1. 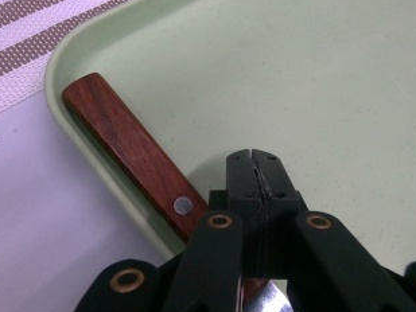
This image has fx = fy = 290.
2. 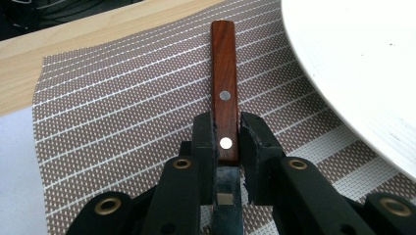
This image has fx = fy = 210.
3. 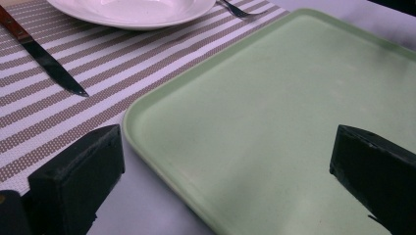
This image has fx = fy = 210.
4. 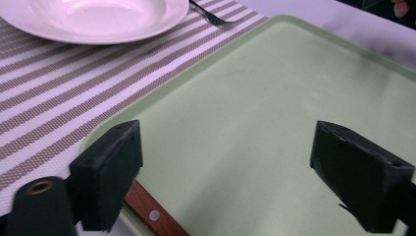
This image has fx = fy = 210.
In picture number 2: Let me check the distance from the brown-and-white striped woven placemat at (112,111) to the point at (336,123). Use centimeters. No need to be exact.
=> 13 centimetres
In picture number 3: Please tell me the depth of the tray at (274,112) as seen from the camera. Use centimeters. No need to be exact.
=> 20 centimetres
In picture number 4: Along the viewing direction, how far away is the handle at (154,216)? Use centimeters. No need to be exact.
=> 13 centimetres
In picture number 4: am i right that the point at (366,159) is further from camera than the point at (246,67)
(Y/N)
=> N
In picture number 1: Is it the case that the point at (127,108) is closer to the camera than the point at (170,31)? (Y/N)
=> Y
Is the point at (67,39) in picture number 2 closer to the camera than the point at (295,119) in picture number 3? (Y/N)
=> Y
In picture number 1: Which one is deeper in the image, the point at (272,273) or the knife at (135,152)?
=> the knife at (135,152)
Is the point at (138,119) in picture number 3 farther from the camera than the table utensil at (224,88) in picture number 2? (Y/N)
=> Y
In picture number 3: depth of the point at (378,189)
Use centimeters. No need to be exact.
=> 7 centimetres
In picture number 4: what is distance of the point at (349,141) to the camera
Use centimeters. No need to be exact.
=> 8 centimetres
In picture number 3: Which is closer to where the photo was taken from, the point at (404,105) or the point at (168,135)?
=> the point at (168,135)
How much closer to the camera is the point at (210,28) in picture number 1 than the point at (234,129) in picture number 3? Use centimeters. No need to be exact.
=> 5 centimetres
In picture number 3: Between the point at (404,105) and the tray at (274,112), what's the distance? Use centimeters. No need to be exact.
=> 16 centimetres
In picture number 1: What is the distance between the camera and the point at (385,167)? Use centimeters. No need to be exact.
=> 12 centimetres
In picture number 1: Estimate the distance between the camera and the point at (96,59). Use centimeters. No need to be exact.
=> 13 centimetres
